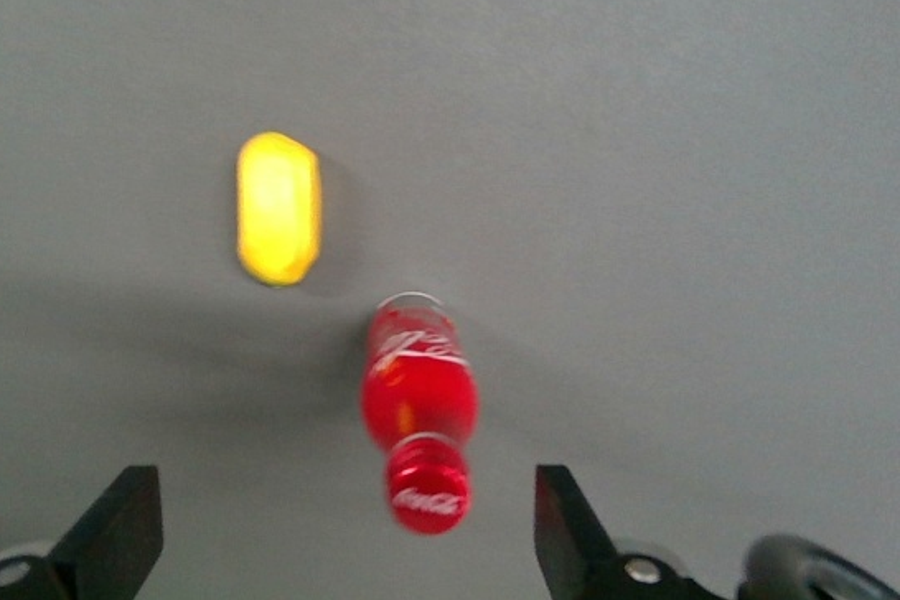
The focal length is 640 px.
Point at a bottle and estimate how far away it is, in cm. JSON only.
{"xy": [417, 386], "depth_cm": 24.2}
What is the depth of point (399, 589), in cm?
41.2
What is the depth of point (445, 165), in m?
0.359
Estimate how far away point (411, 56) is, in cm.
34.8
